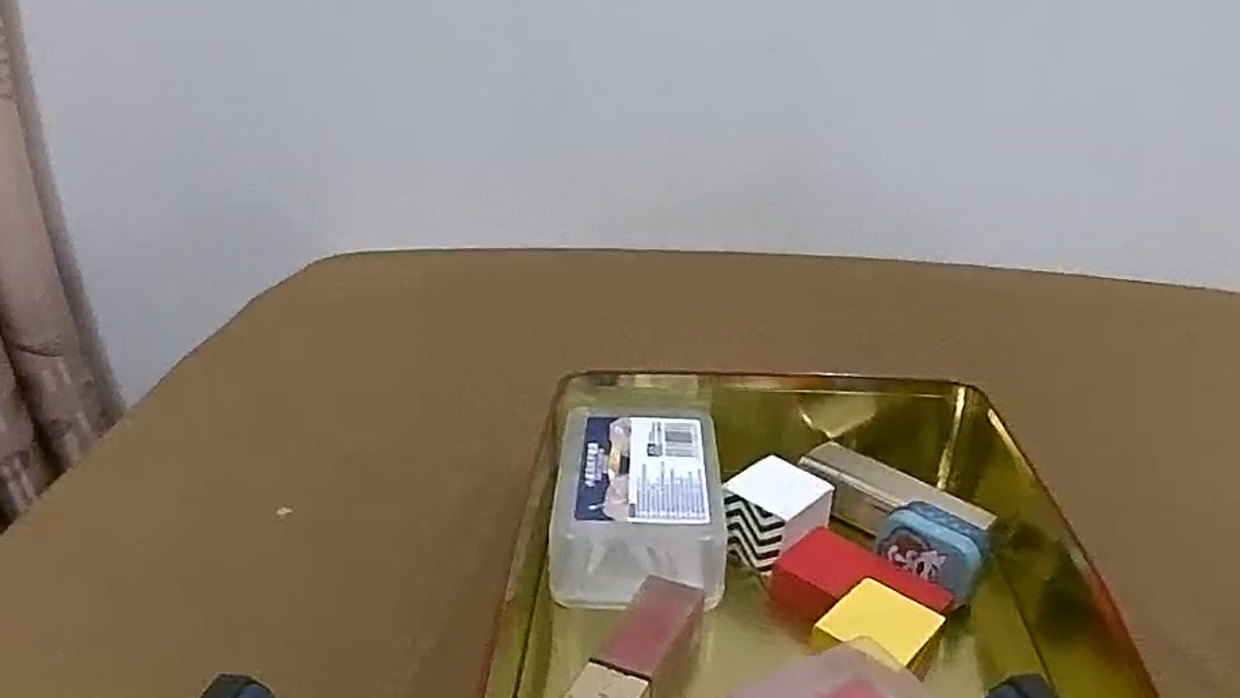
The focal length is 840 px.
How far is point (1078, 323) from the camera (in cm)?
49.8
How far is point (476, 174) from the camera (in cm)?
62.0
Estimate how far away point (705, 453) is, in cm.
30.9
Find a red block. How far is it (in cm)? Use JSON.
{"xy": [836, 575], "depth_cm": 27.4}
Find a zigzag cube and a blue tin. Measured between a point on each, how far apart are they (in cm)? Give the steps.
Zigzag cube: at (775, 525), depth ≈ 28.7 cm
Blue tin: at (935, 548), depth ≈ 27.1 cm
Offset in the image plane ≈ 5.4 cm
Depth offset = 28.7 − 27.1 = 1.6 cm
Distance = √(offset in the image plane² + depth offset²) = √(5.4² + 1.6²) = 5.6 cm
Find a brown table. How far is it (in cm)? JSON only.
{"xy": [365, 498], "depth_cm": 35.4}
